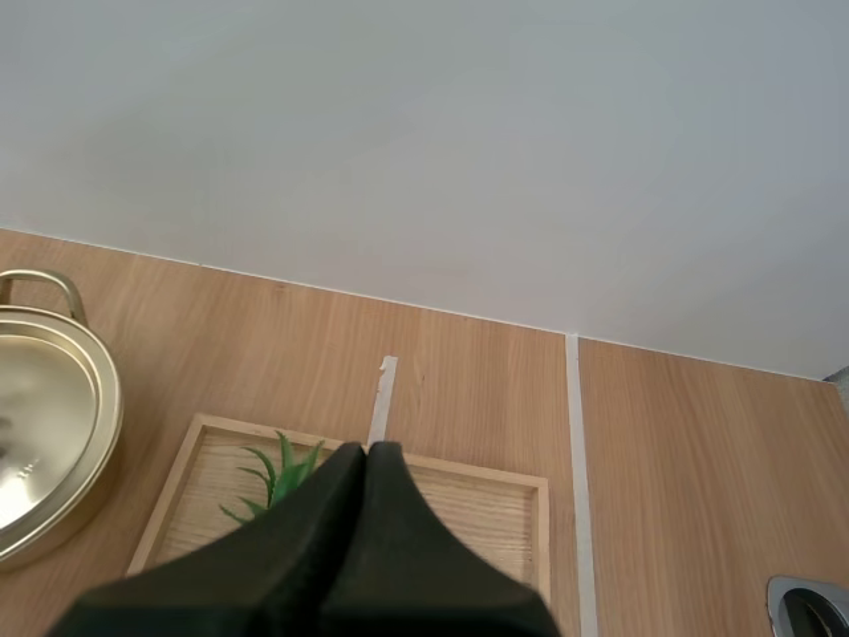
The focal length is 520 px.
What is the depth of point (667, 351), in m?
0.493
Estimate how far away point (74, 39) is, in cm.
29.9
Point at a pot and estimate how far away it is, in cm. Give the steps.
Location: (60, 385)
Endpoints: (61, 275), (61, 543)
Apparent size = 543 - 275 = 268 px
Real size ≈ 17.1 cm
Depth = focal length · real size / apparent size = 520 · 17.1 / 268 = 33.2 cm
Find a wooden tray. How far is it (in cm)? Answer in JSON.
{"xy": [494, 510], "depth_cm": 37.5}
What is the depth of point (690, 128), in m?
0.297
